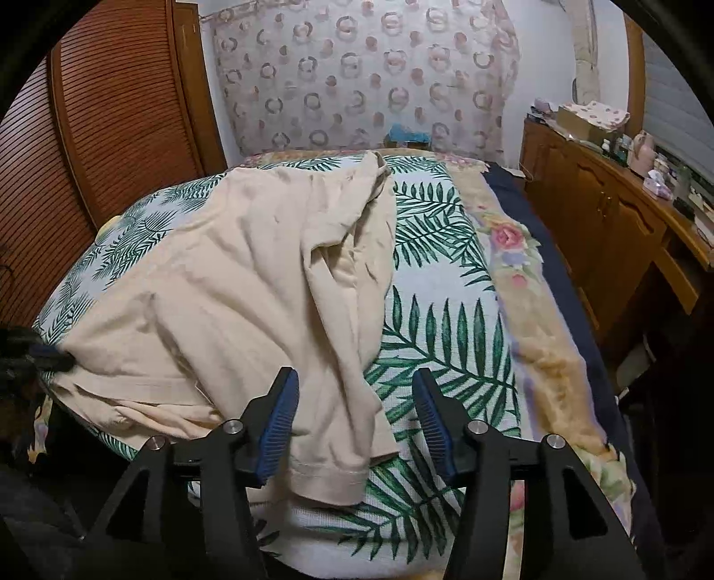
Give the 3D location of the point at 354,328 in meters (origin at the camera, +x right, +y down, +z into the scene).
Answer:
(-0.002, 0.013, 0.151)

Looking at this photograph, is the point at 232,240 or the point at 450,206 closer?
the point at 232,240

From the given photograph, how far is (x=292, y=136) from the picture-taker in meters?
1.782

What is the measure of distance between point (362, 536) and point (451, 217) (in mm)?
245

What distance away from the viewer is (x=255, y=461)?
0.203 feet

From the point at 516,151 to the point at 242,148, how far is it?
6.965ft

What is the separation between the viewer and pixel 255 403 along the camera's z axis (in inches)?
3.35

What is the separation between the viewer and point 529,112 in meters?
1.293

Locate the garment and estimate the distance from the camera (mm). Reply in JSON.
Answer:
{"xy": [250, 286], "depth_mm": 163}

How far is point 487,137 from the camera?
1505 mm

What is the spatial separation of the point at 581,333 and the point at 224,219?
63.5cm

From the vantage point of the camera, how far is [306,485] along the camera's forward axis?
97 millimetres

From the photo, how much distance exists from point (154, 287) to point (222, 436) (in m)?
0.161

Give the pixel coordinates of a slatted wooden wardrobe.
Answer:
[89,179]

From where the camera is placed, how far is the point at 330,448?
0.354 feet

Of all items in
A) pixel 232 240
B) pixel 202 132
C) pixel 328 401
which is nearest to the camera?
pixel 328 401

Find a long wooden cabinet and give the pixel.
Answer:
(624, 223)

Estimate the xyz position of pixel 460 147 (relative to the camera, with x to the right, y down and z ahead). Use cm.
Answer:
(71.8, -109.6, 161.5)

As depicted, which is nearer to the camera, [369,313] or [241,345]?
[241,345]

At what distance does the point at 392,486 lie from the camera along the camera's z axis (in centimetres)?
10.7
